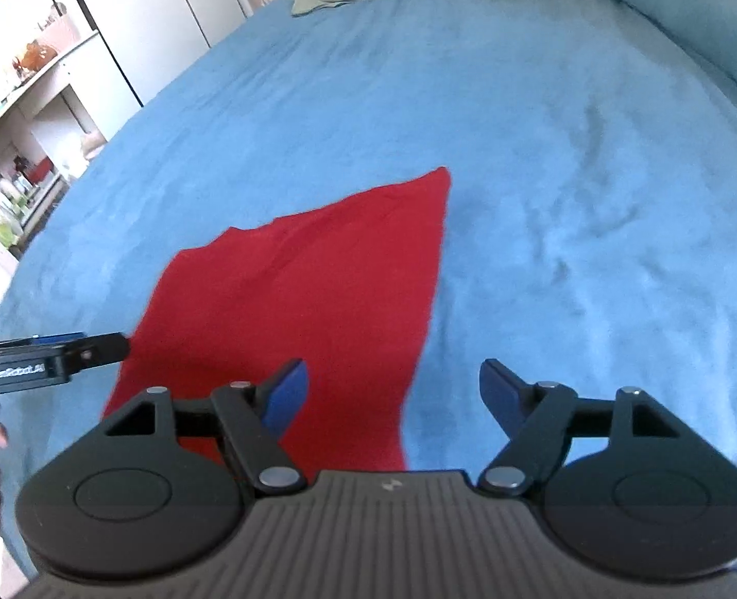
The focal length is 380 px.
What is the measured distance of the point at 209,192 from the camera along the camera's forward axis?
39.1cm

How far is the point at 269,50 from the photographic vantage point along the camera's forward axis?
76.8 centimetres

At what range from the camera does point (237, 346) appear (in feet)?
0.726

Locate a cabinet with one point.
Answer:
[40, 128]

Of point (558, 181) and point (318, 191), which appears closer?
point (558, 181)

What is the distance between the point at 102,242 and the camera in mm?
421

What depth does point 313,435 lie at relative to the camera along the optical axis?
182 mm

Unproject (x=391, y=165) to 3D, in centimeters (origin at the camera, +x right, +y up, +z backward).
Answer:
(2.0, 11.8, -32.0)

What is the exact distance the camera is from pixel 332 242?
0.272 m

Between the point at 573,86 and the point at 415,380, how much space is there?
14.62 inches

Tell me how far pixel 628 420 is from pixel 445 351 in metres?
0.138

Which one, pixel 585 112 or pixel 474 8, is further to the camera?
pixel 474 8

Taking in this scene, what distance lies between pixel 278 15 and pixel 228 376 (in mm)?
1379

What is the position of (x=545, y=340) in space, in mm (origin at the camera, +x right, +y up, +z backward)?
(95, -23, -189)

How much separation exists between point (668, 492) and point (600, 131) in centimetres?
33.8

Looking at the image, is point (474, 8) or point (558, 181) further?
point (474, 8)

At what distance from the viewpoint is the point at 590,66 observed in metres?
0.349

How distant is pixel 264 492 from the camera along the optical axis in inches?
2.22
